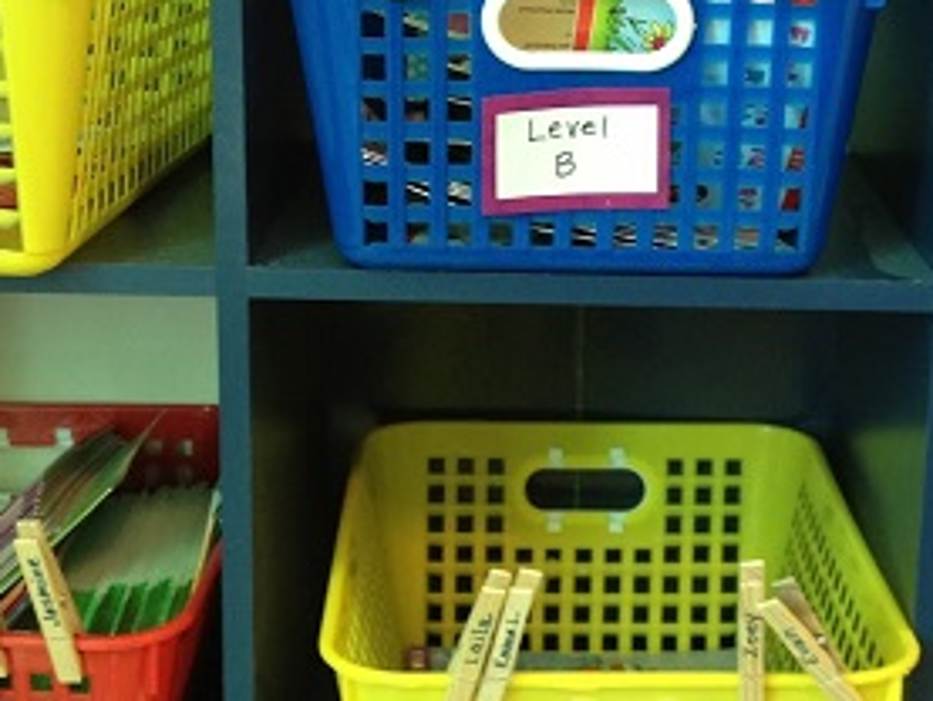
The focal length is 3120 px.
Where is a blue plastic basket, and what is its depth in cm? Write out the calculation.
Location: (537, 116)
Endpoints: (308, 82), (853, 96)
Size in pixels = sqrt((853 - 308)^2 + (96 - 82)^2) = 545 px
Physical size ≈ 19.9 cm
Depth = focal length * physical size / size in pixels = 3120 * 19.9 / 545 = 113.9 cm
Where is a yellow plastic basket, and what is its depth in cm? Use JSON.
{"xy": [604, 685], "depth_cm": 116.2}
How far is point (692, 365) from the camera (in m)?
1.45
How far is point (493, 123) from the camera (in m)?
1.13
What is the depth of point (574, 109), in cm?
113.2
